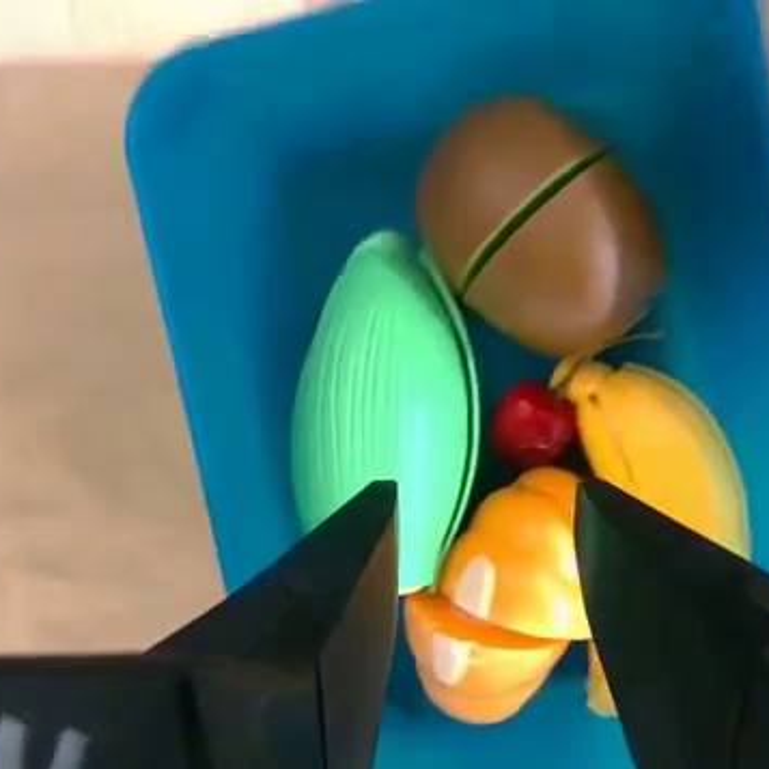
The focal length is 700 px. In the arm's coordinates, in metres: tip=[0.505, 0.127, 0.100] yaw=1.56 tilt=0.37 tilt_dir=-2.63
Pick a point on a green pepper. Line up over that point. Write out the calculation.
Green pepper: at (382, 412)
Spot straight below the gripper: (525, 447)
Offset right in the picture: about -0.032 m
Offset up in the picture: about 0.012 m
Picture right, in the arm's axes = (cos(yaw), sin(yaw)) = (cos(1.56), sin(1.56)) = (0.011, 1.000)
Picture up, in the arm's axes = (-sin(yaw), cos(yaw)) = (-1.000, 0.011)
Move = offset right * picture right + offset up * picture up = -0.032 * (0.011, 1.000) + 0.012 * (-1.000, 0.011) = (-0.012, -0.032) m
New position = tip + move = (0.505, 0.127) + (-0.012, -0.032) = (0.493, 0.095) m
Distance to move = sqrt((-0.012)^2 + (-0.032)^2) = 0.034 m
Already lined up (within 0.02 m)? 0.034 >= 0.02, so no
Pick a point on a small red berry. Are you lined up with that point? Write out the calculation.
Small red berry: at (528, 421)
Spot straight below the gripper: (525, 447)
Offset right in the picture: about 0.001 m
Offset up in the picture: about 0.008 m
Picture right, in the arm's axes = (cos(yaw), sin(yaw)) = (cos(1.56), sin(1.56)) = (0.011, 1.000)
Picture up, in the arm's axes = (-sin(yaw), cos(yaw)) = (-1.000, 0.011)
Move = offset right * picture right + offset up * picture up = 0.001 * (0.011, 1.000) + 0.008 * (-1.000, 0.011) = (-0.008, 0.001) m
New position = tip + move = (0.505, 0.127) + (-0.008, 0.001) = (0.497, 0.128) m
Distance to move = sqrt((-0.008)^2 + 0.001^2) = 0.008 m
Lined up (within 0.02 m)? 0.008 < 0.02, so yes
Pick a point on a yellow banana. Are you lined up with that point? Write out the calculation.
Yellow banana: at (662, 440)
Spot straight below the gripper: (525, 447)
Offset right in the picture: about 0.034 m
Offset up in the picture: about 0.004 m
Picture right, in the arm's axes = (cos(yaw), sin(yaw)) = (cos(1.56), sin(1.56)) = (0.011, 1.000)
Picture up, in the arm's axes = (-sin(yaw), cos(yaw)) = (-1.000, 0.011)
Move = offset right * picture right + offset up * picture up = 0.034 * (0.011, 1.000) + 0.004 * (-1.000, 0.011) = (-0.004, 0.034) m
New position = tip + move = (0.505, 0.127) + (-0.004, 0.034) = (0.501, 0.161) m
Distance to move = sqrt((-0.004)^2 + 0.034^2) = 0.034 m
Lined up (within 0.02 m)? 0.034 >= 0.02, so no
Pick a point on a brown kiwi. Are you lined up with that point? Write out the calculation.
Brown kiwi: at (543, 216)
Spot straight below the gripper: (525, 447)
Offset right in the picture: about 0.005 m
Offset up in the picture: about 0.054 m
Picture right, in the arm's axes = (cos(yaw), sin(yaw)) = (cos(1.56), sin(1.56)) = (0.011, 1.000)
Picture up, in the arm's axes = (-sin(yaw), cos(yaw)) = (-1.000, 0.011)
Move = offset right * picture right + offset up * picture up = 0.005 * (0.011, 1.000) + 0.054 * (-1.000, 0.011) = (-0.054, 0.006) m
New position = tip + move = (0.505, 0.127) + (-0.054, 0.006) = (0.451, 0.133) m
Distance to move = sqrt((-0.054)^2 + 0.006^2) = 0.054 m
Lined up (within 0.02 m)? 0.054 >= 0.02, so no
